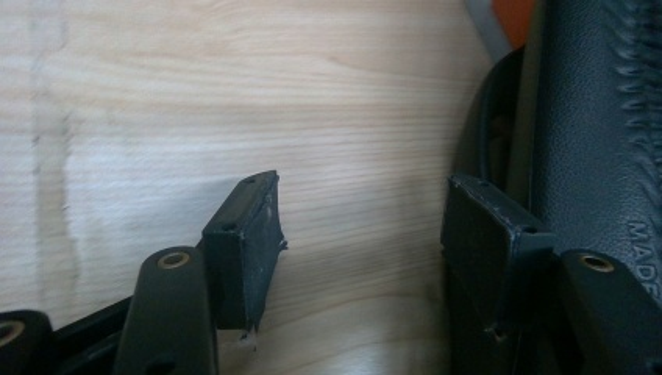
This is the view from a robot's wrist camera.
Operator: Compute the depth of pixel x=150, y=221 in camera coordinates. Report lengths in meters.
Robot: 0.102 m
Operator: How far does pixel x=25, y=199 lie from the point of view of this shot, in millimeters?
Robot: 95 mm
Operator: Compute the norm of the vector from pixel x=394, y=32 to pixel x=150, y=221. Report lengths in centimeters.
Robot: 13.7 cm
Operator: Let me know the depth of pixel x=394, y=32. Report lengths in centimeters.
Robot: 16.5 cm
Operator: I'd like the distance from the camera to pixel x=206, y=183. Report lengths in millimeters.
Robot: 111 mm
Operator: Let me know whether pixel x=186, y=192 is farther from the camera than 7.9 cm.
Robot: Yep
